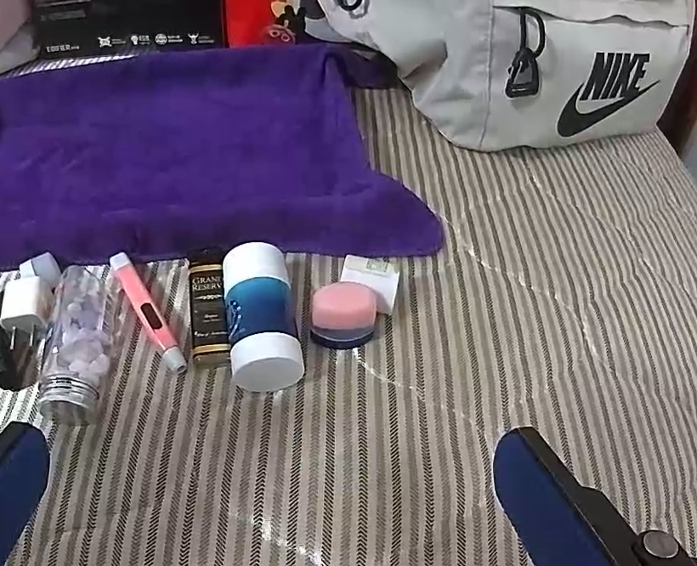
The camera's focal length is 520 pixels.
Taking depth into account, the point at [46, 358] and the point at [308, 120] are 11 inches apart.
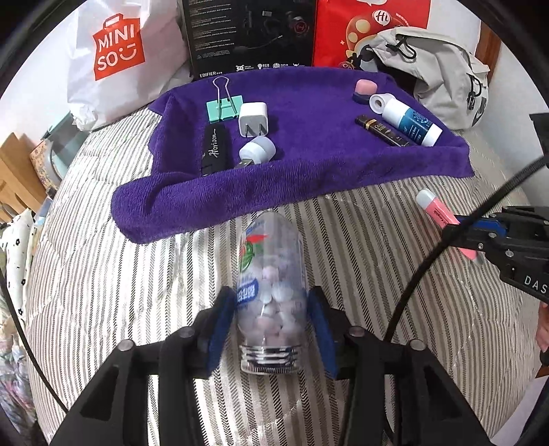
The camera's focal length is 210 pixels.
Taking depth into account, the point at [192, 96] and the point at [152, 315] are 10 inches apart.
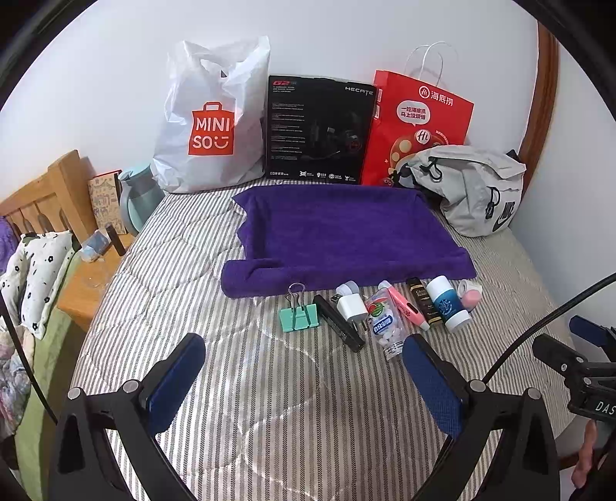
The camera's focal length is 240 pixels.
Taking depth into account, the point at [358, 156] and the point at [478, 223] are 11 inches apart.
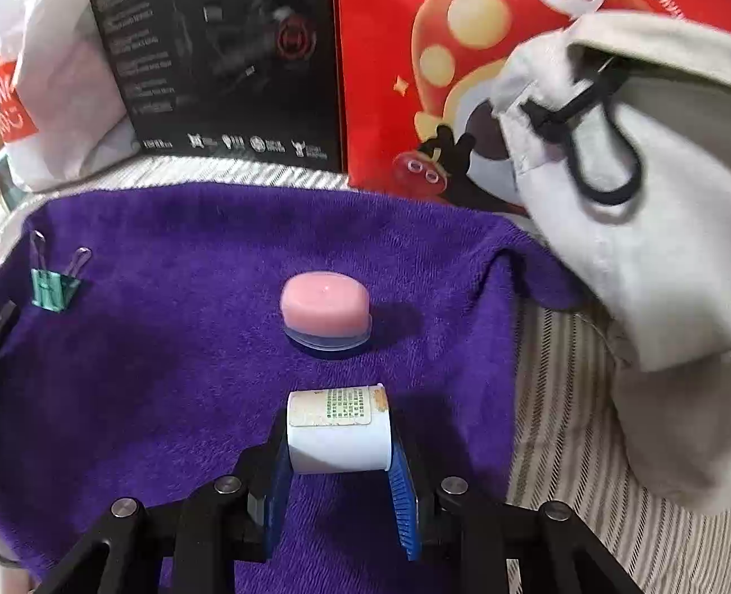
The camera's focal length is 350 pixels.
Taking depth into account, the point at [455, 173] and the point at [146, 228] are 7 inches apart.
